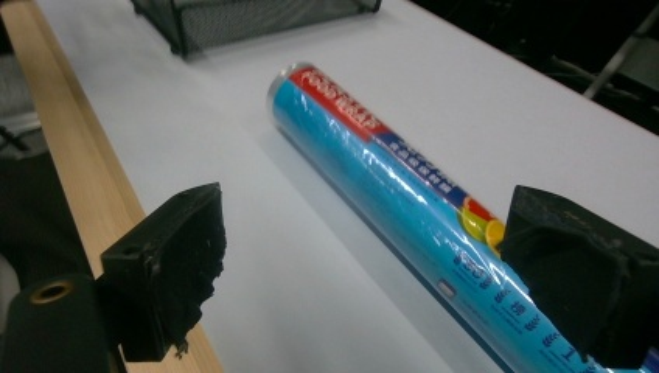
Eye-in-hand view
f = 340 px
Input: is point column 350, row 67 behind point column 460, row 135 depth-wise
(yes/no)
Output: yes
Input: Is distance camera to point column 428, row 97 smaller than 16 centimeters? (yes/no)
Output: no
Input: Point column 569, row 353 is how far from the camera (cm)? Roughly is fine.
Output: 16
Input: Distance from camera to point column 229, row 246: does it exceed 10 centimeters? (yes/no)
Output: yes
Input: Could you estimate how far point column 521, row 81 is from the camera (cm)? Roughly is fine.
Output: 44
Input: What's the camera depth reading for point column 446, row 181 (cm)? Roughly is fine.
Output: 22
